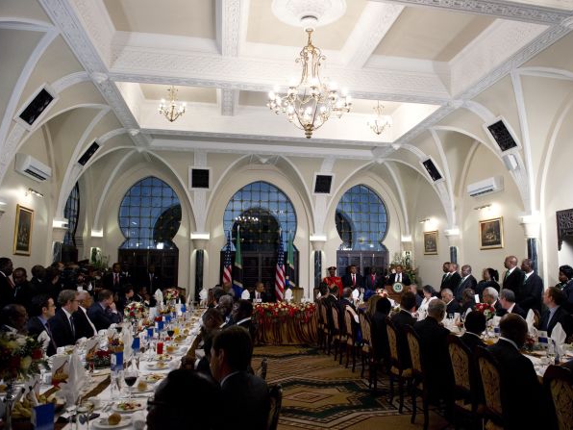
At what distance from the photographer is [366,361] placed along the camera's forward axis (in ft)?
28.1

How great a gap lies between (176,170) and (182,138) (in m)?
1.41

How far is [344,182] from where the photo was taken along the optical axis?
15059mm

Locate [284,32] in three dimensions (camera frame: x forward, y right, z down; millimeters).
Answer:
(8128, -42, -3269)

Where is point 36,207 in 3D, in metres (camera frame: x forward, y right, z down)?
(10.16, -5.54, -0.17)

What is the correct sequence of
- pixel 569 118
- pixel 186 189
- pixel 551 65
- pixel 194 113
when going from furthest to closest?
pixel 186 189
pixel 194 113
pixel 569 118
pixel 551 65

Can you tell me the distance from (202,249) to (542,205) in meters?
9.66

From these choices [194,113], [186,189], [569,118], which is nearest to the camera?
[569,118]

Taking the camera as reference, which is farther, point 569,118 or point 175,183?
point 175,183

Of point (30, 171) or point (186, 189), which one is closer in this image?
point (30, 171)

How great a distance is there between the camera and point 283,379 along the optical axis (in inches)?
286

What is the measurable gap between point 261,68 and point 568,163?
6322 mm

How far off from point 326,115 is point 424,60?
3049mm

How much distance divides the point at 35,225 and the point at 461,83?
951 centimetres

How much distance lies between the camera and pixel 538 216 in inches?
374

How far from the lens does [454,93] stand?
909 cm

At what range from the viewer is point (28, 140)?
961cm

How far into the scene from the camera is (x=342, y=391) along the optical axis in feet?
21.6

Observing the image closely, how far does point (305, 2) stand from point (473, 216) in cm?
806

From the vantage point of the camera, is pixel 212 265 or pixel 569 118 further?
pixel 212 265

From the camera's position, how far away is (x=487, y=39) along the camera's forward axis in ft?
26.4

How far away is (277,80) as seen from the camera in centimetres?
868

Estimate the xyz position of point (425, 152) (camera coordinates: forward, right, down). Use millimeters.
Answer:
(12561, 3868, -1738)
